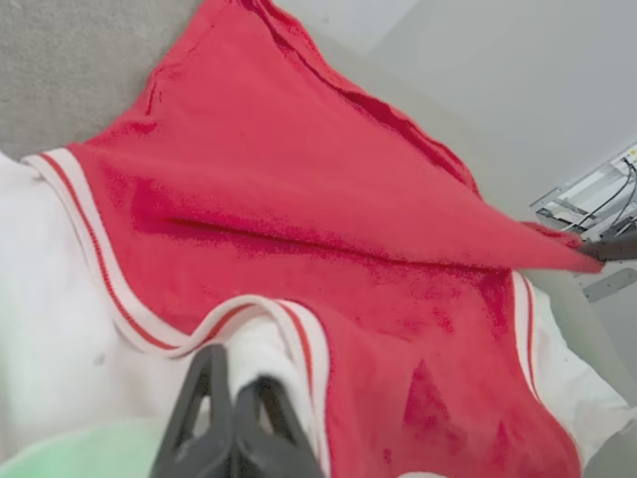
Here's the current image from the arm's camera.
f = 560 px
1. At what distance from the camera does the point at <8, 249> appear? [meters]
0.144 meters
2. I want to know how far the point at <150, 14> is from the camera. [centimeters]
26.8 centimeters
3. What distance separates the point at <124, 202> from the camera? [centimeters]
19.1 centimeters
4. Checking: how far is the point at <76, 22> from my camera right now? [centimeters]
22.7 centimeters
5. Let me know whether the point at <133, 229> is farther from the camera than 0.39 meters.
No
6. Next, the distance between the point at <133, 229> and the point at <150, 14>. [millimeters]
132 millimeters
